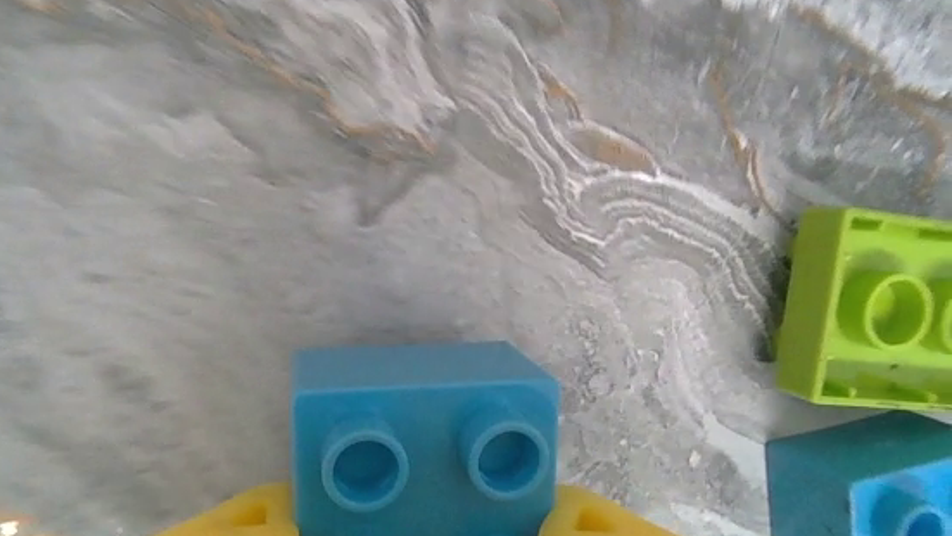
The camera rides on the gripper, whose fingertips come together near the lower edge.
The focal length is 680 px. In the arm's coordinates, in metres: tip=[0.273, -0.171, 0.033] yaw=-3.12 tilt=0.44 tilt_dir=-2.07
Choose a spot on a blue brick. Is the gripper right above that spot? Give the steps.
Blue brick: pixel (424, 443)
Where the gripper would land: (417, 534)
Offset right in the image ≈ -0.003 m
Offset up in the image ≈ 0.017 m
Image right, in the arm's axes = (cos(yaw), sin(yaw)) = (cos(-3.12), sin(-3.12)) = (-1.000, -0.022)
Image up, in the arm's axes = (-sin(yaw), cos(yaw)) = (0.022, -1.000)
Move = offset right * image right + offset up * image up = -0.003 * (-1.000, -0.022) + 0.017 * (0.022, -1.000) = (0.003, -0.017) m
Target = tip + move = (0.273, -0.171) + (0.003, -0.017) = (0.276, -0.188) m
Distance to move = sqrt(0.003^2 + (-0.017)^2) = 0.017 m
Lined up (within 0.02 m)? 0.017 < 0.02, so yes
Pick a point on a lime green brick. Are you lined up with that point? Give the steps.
Lime green brick: pixel (866, 334)
Where the gripper would land: (417, 534)
Offset right in the image ≈ 0.077 m
Offset up in the image ≈ 0.024 m
Image right, in the arm's axes = (cos(yaw), sin(yaw)) = (cos(-3.12), sin(-3.12)) = (-1.000, -0.022)
Image up, in the arm's axes = (-sin(yaw), cos(yaw)) = (0.022, -1.000)
Move = offset right * image right + offset up * image up = 0.077 * (-1.000, -0.022) + 0.024 * (0.022, -1.000) = (-0.076, -0.026) m
Target = tip + move = (0.273, -0.171) + (-0.076, -0.026) = (0.197, -0.197) m
Distance to move = sqrt((-0.076)^2 + (-0.026)^2) = 0.080 m
Lined up (within 0.02 m)? 0.080 >= 0.02, so no
